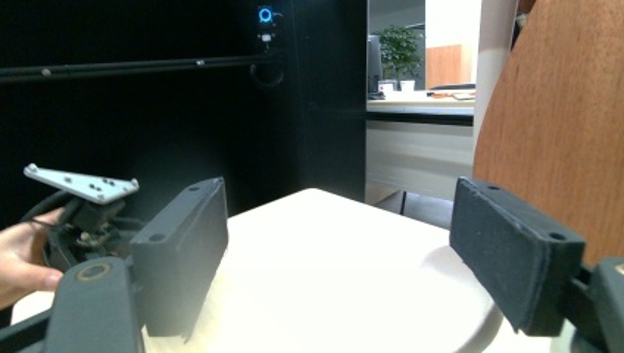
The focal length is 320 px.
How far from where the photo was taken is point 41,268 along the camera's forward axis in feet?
0.944

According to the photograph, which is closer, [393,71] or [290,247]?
[290,247]

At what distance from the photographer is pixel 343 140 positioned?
1551 mm

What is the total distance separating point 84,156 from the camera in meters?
1.153

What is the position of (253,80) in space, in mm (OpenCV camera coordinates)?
(-284, -472, 1580)

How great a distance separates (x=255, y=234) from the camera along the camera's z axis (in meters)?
0.620

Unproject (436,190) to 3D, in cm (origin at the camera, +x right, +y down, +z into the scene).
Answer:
(64.3, 7.7, 164.3)

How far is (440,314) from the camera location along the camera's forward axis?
375mm

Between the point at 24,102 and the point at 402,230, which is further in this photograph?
the point at 24,102

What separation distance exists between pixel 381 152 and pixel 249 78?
0.835m

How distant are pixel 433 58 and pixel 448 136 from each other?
9.868 feet

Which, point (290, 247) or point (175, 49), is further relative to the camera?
point (175, 49)

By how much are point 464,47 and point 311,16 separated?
294.3 centimetres

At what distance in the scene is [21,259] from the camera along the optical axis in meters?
0.298

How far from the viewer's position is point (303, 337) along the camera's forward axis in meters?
0.364

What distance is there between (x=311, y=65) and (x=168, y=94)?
0.683 m

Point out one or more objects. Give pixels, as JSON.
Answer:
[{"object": "brown spatula blade", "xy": [559, 125]}]

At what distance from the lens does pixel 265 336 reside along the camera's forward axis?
0.372 m
